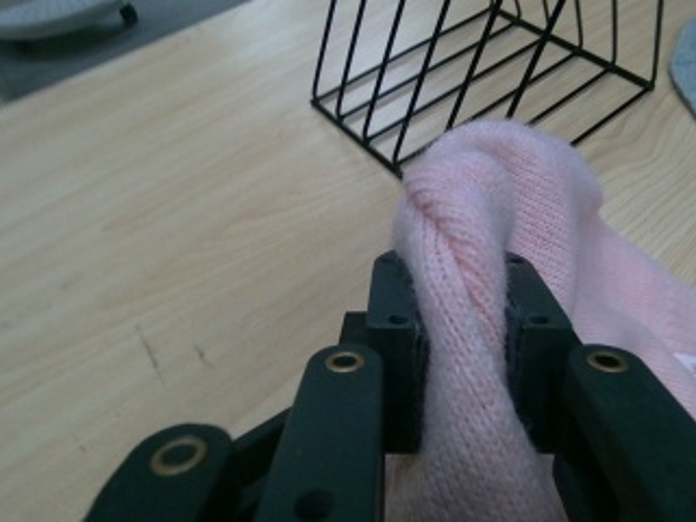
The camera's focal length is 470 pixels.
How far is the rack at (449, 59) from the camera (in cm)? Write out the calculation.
True span ≈ 24.4 cm
Edge pixels: (314, 88), (651, 88)
Apparent span = 651 - 314 = 337 px
Distance = focal length × true span / apparent span = 470 × 24.4 / 337 = 34.0 cm
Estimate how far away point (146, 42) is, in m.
1.500
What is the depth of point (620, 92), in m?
0.334
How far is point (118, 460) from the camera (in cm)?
20.9
